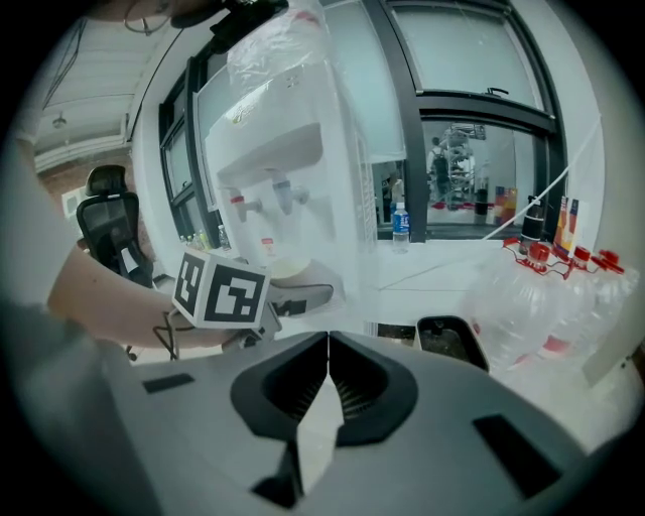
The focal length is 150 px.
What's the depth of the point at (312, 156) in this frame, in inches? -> I'd estimate 7.7 in.
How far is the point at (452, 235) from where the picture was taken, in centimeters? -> That's 62.0 cm.
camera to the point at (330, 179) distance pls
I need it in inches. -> About 7.2 in.
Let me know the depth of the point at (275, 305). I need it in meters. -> Estimated at 0.181 m.
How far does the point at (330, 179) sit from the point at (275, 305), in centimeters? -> Around 17.4 cm, point to point.
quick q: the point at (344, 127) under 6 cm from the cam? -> No
